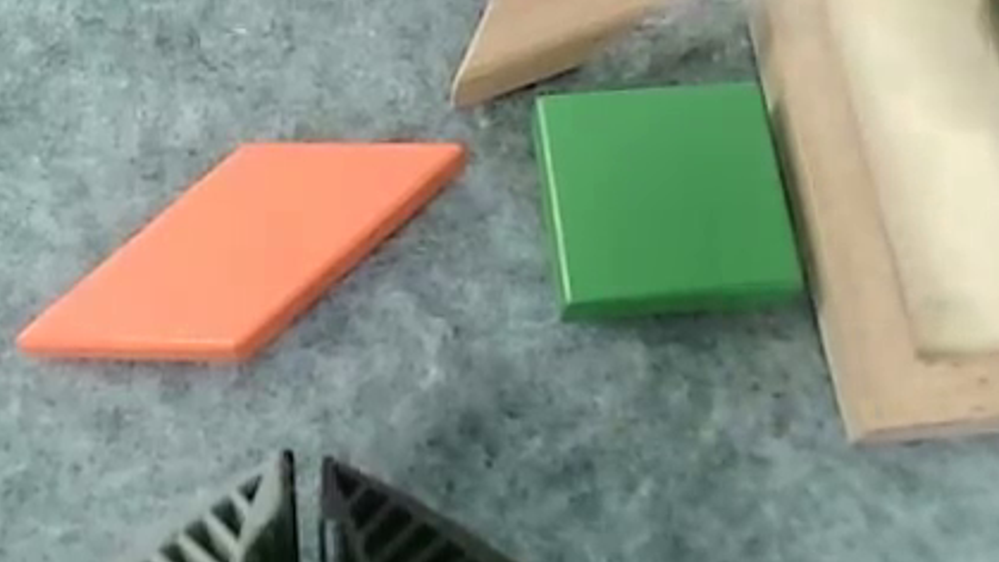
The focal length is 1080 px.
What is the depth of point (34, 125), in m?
0.171
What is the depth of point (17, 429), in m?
0.156
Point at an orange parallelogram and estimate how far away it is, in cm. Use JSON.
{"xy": [251, 248], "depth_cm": 15.8}
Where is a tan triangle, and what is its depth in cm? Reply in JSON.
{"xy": [556, 13], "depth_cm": 17.3}
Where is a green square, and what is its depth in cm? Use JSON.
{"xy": [664, 198], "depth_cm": 15.4}
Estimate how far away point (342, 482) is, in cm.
12.6
